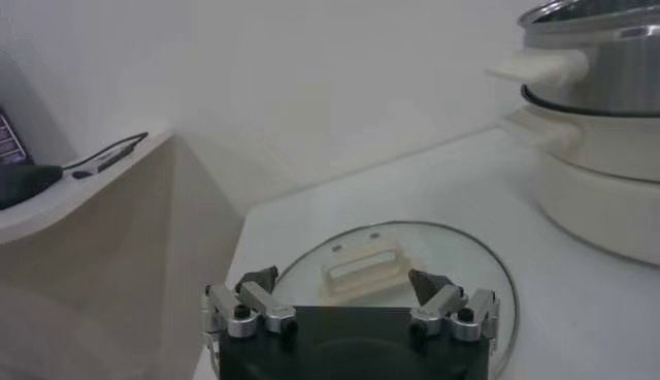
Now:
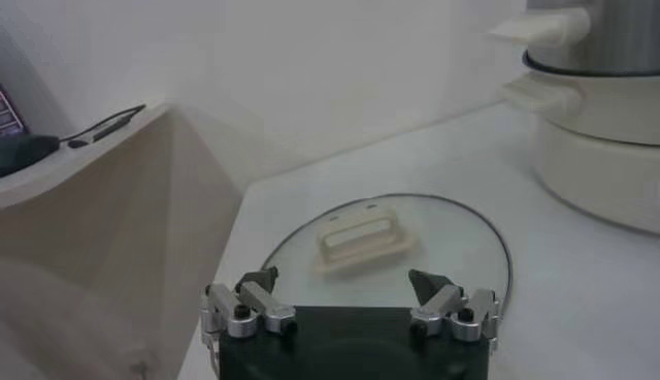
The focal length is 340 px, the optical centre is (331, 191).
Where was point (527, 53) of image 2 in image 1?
[525, 87]
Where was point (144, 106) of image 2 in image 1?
[147, 134]
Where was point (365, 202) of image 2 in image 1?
[368, 230]
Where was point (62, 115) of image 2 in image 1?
[64, 141]
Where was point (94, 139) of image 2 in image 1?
[98, 170]
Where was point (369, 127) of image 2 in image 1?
[370, 151]
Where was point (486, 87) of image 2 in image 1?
[484, 111]
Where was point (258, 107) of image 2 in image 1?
[259, 133]
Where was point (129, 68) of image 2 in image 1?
[132, 96]
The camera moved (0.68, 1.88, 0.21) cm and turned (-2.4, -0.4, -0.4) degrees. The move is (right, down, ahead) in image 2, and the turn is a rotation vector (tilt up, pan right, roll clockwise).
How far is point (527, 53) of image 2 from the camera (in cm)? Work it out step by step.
Same point in image 1: (525, 87)
Lens distortion: small
Without the rotation = (525, 87) rotated by (2.4, 0.4, 0.4) degrees = (532, 72)
Disparity in y = 72 - 53 = 19 px
Pixels from centre = 72 - 191 = -119 px
Depth = (focal length · move down - pixels from centre · move ahead) / disparity = (340 · 1.88 - (-119) · 0.21) / 19 = (639.2 - (-24.99)) / 19 = 664.19 / 19 = 35.0 cm
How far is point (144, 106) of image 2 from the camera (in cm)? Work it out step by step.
Same point in image 1: (147, 134)
Lens distortion: small
Without the rotation = (147, 134) rotated by (2.4, 0.4, 0.4) degrees = (149, 118)
Disparity in y = 118 - 106 = 12 px
Pixels from centre = 118 - 191 = -73 px
Depth = (focal length · move down - pixels from centre · move ahead) / disparity = (340 · 1.88 - (-73) · 0.21) / 12 = (639.2 - (-15.33)) / 12 = 654.53 / 12 = 54.5 cm
